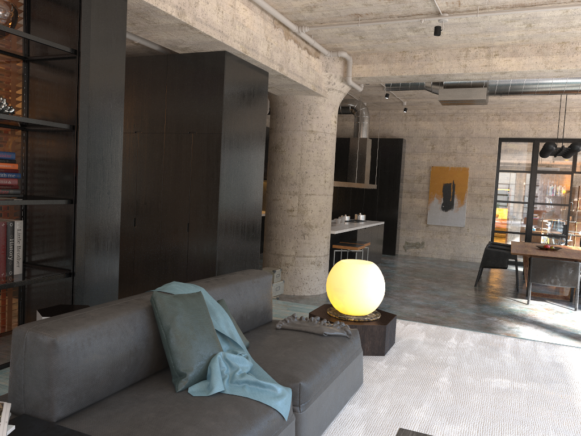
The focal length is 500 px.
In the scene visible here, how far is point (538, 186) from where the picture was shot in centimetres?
1221

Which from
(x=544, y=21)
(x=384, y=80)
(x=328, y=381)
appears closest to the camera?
(x=328, y=381)

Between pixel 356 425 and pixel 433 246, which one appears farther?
pixel 433 246

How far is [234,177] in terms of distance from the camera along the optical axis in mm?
5511

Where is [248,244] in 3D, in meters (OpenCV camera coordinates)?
(-0.50, 0.32, 5.92)

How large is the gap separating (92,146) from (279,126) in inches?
173

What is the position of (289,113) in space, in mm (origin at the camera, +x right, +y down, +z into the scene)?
(-13, -1579, 7588)

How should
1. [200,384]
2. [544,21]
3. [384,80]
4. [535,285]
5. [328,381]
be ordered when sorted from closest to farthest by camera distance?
[200,384]
[328,381]
[544,21]
[384,80]
[535,285]

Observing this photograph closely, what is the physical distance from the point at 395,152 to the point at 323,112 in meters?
5.74

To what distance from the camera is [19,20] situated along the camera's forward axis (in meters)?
3.65

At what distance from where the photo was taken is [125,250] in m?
5.79

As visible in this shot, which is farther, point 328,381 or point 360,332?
point 360,332

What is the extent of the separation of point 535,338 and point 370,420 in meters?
4.23

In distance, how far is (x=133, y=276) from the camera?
576cm

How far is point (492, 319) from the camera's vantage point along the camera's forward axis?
6845 millimetres

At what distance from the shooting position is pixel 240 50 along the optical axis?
5.18m

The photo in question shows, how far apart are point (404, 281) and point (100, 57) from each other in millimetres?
7198

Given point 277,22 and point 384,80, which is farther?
point 384,80

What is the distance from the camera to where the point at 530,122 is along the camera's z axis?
472 inches

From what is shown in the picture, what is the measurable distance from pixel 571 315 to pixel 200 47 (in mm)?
6315

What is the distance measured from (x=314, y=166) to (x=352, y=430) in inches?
213

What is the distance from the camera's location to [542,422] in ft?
9.06

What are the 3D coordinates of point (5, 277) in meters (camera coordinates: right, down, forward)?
(-1.84, 0.39, 3.26)
